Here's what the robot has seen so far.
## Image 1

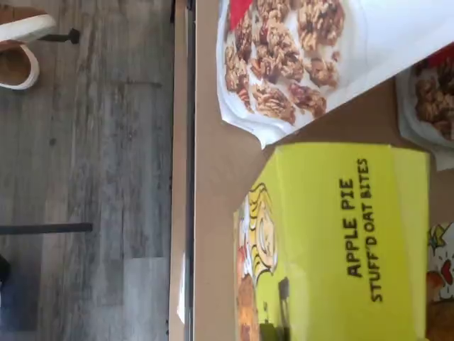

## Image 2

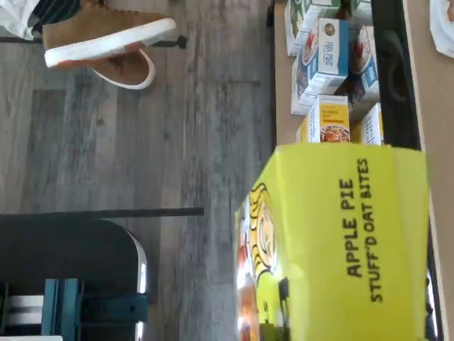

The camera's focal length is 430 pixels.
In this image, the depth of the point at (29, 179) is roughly 103.2 centimetres.
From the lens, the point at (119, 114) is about 109.2 centimetres away.
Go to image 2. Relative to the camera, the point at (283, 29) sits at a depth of 109.7 centimetres.
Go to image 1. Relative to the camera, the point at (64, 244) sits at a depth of 93.9 centimetres.
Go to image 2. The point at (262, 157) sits 108.0 centimetres from the camera.
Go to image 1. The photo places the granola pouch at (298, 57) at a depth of 20.0 centimetres.
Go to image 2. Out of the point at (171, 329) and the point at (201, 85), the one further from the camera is the point at (201, 85).
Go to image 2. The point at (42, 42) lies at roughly 113.6 centimetres from the camera.
